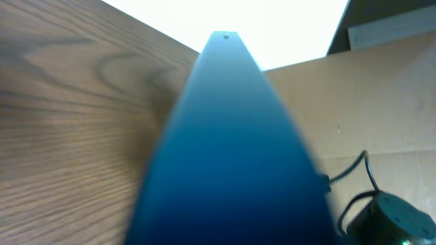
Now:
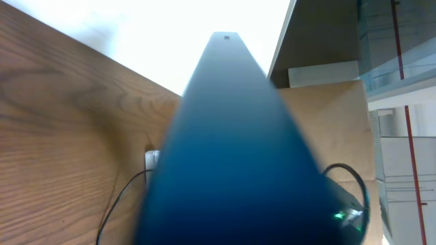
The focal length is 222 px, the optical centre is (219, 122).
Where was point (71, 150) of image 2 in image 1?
[155, 126]
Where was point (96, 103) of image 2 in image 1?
[169, 83]
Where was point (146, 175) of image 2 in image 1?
hidden
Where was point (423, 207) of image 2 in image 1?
out of view
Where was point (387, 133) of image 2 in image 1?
out of view
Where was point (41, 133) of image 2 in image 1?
[132, 111]
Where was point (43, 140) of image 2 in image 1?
[134, 118]
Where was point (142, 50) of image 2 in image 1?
[204, 25]
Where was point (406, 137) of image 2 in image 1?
out of view
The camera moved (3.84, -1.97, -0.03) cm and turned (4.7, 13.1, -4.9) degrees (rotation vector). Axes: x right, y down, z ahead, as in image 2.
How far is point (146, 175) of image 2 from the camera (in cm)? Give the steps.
Match in image 1: hidden, so can't triangulate
Depth ≈ 59.1 cm
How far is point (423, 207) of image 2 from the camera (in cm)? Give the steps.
Match in image 1: out of view, so can't triangulate
Depth ≈ 238.2 cm
